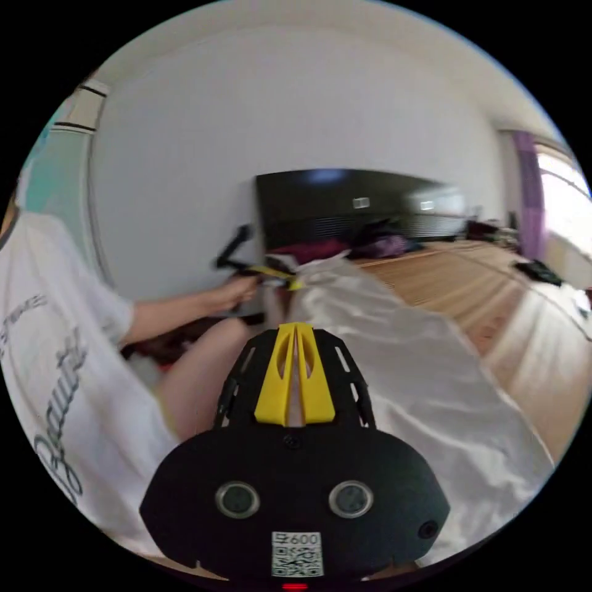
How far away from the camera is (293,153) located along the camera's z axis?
71.48 inches

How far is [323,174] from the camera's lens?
6.236ft

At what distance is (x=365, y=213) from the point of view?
213.7cm

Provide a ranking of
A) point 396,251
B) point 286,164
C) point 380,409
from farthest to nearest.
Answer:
point 286,164 > point 396,251 > point 380,409

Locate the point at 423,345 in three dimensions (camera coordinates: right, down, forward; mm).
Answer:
(483, 150, 530)

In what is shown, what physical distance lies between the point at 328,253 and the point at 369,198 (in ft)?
4.614

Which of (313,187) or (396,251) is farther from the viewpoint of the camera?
(313,187)

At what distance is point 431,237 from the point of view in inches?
94.60

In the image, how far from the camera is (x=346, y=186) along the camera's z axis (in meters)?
1.982

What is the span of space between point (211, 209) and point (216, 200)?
140 mm

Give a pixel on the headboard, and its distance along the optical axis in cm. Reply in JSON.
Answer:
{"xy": [345, 203], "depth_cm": 206.6}

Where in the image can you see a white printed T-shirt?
(49,370)

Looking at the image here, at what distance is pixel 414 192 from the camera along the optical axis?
2.080 m

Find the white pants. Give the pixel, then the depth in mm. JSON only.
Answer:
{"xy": [419, 382], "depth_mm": 422}

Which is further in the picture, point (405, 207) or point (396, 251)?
point (405, 207)

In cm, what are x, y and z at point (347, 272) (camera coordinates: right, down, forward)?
(36.6, -21.2, 111.6)

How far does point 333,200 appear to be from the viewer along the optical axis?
2038 mm

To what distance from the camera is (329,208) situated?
6.791 ft

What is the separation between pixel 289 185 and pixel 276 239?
2.398 feet

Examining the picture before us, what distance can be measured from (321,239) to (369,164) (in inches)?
56.68
